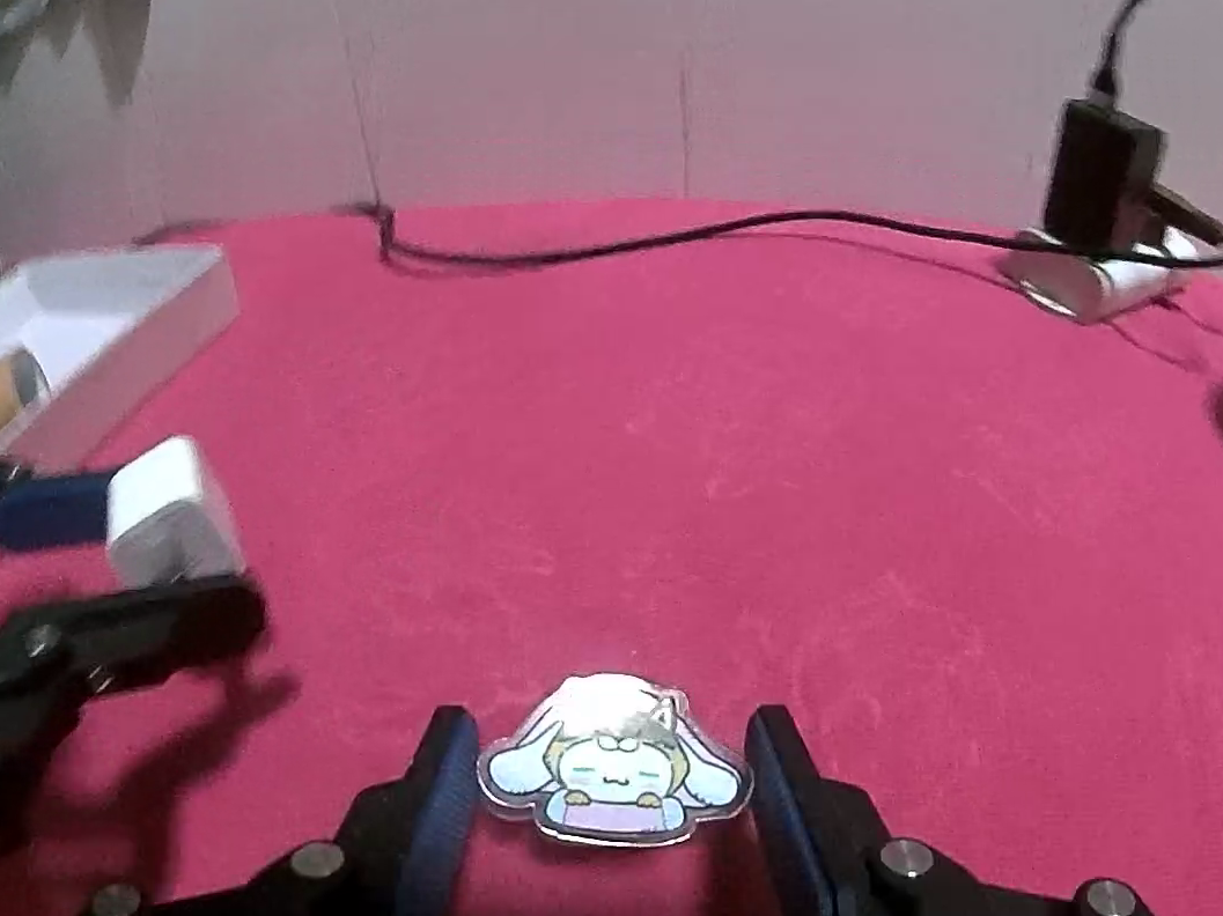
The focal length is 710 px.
<question>How wide is the flat cartoon-dog charm where the fingers would close on it? Tell me briefly.</question>
<answer>It measures about 3.1cm.</answer>
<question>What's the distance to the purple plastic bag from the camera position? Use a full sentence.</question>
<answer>The camera can't see the purple plastic bag from here.</answer>
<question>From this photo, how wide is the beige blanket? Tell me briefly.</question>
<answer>The camera can't see the beige blanket from here.</answer>
